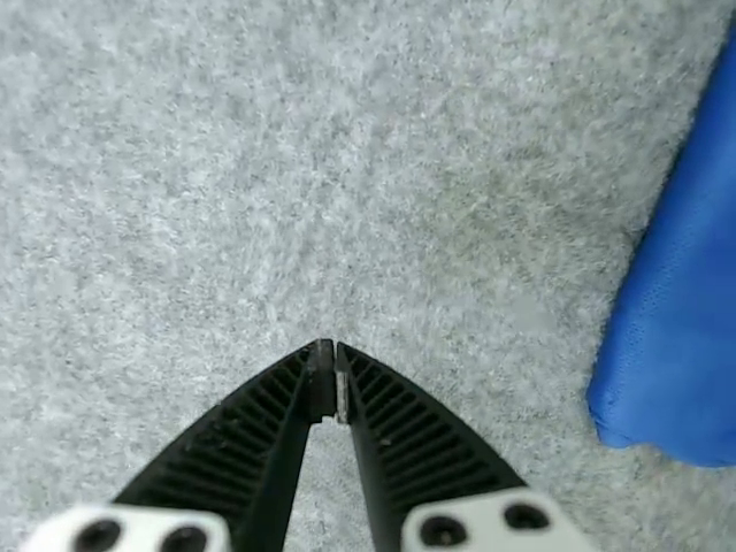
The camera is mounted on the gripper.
Give the depth of the surface at (227, 51) relative to the camera. Report lengths in metres. Leave out the unit.
0.148
I want the one farther from the camera, the surface at (48, 24) or the surface at (83, 439).
surface at (83, 439)
How far off is the surface at (24, 332) from whoever took this picture? Report lengths in metres. Leave out the unit.
0.176
